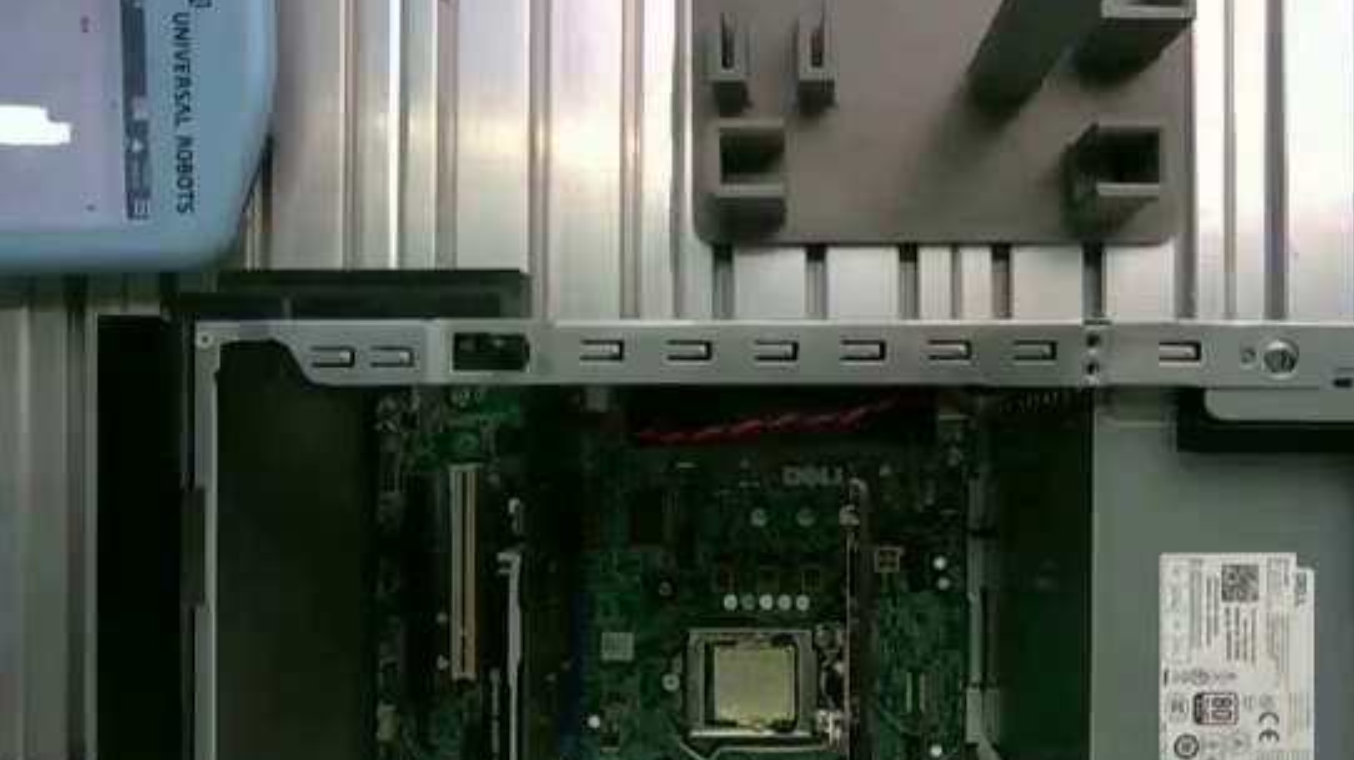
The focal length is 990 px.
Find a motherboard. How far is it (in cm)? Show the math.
Pixel: (625, 606)
Edges: (379, 691), (966, 705)
Size in the image = √((966 - 379)² + (705 - 691)²) = 587 px
Actual size ≈ 24.1 cm
Depth = focal length × actual size / size in the image = 990 × 24.1 / 587 = 40.6 cm
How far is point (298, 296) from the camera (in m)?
0.271
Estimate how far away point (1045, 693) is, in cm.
31.7
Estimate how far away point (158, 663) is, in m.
0.252
